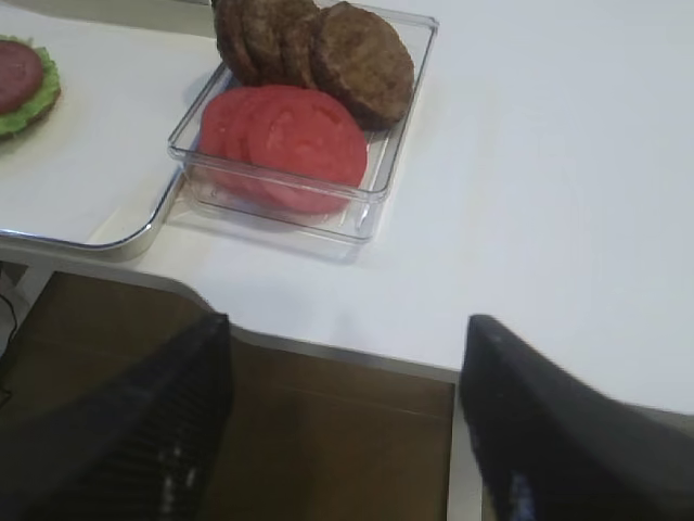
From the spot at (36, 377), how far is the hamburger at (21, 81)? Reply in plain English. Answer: ~93.9 centimetres
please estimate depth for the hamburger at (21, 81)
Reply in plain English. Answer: It's about 35.9 centimetres away.
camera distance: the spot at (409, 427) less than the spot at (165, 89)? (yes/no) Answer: No
